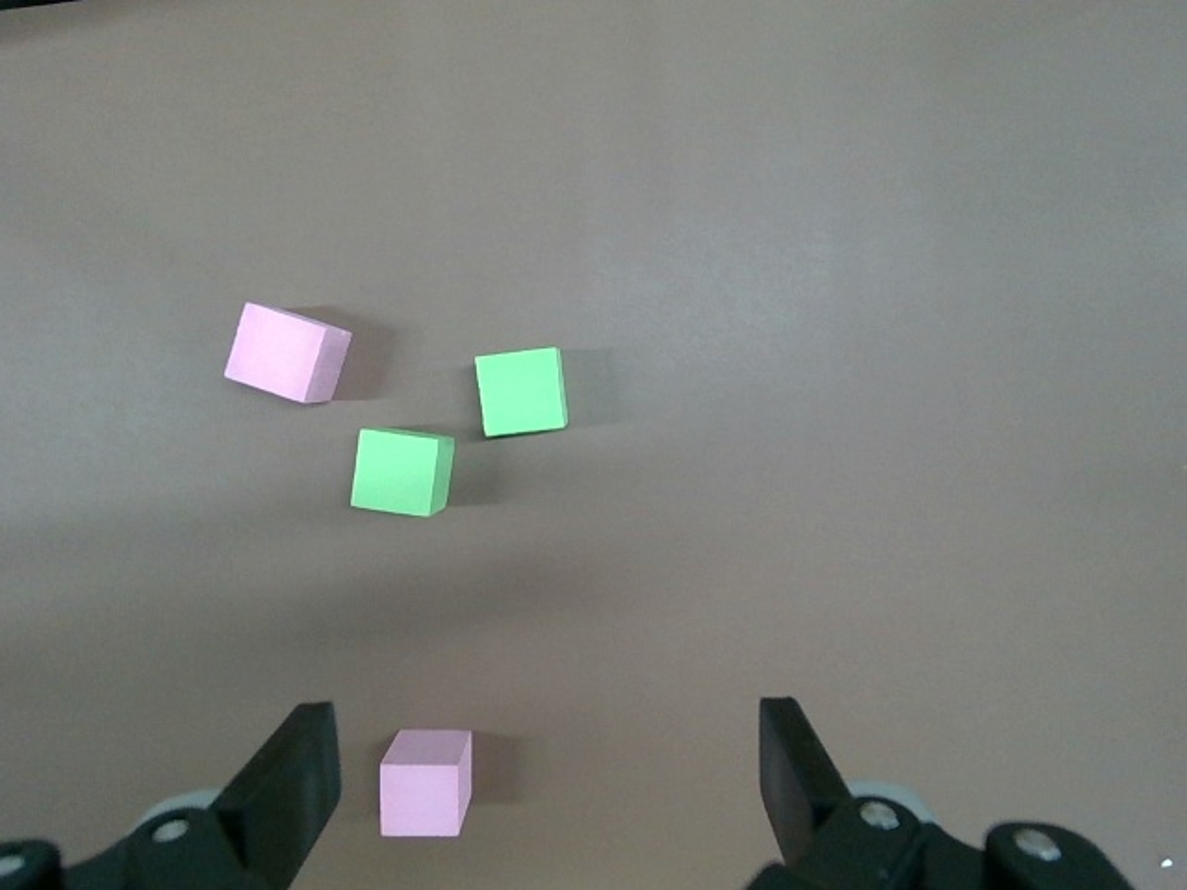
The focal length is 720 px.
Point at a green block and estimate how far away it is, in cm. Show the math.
Location: (522, 384)
Opposite edges: (481, 397), (562, 387)
Size in pixels = √((562 - 481)² + (397 - 387)²) = 82 px
Physical size ≈ 6.0 cm
Depth = focal length × physical size / size in pixels = 720 × 6.0 / 82 = 52.7 cm
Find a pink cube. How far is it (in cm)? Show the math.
Location: (286, 353)
Opposite edges: (274, 394), (299, 316)
Size in pixels = √((299 - 274)² + (394 - 316)²) = 82 px
Physical size ≈ 6.1 cm
Depth = focal length × physical size / size in pixels = 720 × 6.1 / 82 = 53.6 cm
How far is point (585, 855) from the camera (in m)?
0.628
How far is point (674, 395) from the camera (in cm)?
59.0
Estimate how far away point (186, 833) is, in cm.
10.2
